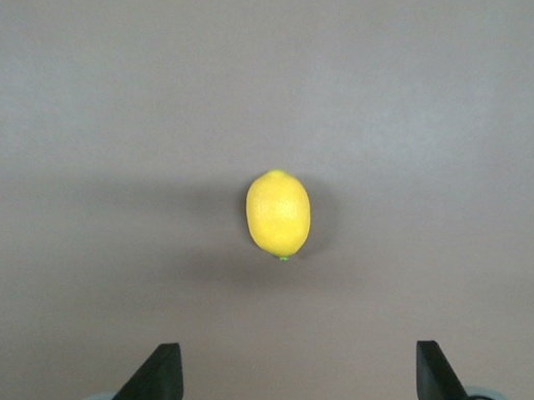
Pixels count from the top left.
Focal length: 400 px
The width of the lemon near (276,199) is 2.3 in.
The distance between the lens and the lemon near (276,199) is 14.2 in.
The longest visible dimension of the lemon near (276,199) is 3.2 in.
